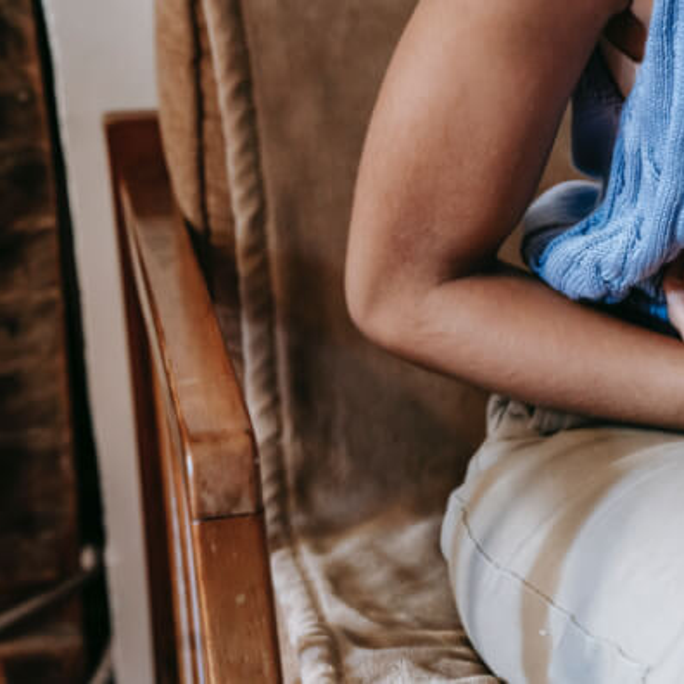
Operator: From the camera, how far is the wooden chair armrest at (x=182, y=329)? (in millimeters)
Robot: Approx. 930 mm
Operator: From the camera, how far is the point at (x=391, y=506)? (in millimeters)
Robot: Approx. 1149 mm
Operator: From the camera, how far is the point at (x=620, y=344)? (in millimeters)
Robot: Approx. 925 mm
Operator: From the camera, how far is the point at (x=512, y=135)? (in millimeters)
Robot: Approx. 883 mm
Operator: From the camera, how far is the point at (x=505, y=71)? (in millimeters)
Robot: Approx. 866 mm
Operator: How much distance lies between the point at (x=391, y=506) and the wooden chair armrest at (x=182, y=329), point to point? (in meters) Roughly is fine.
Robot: Approx. 0.27 m
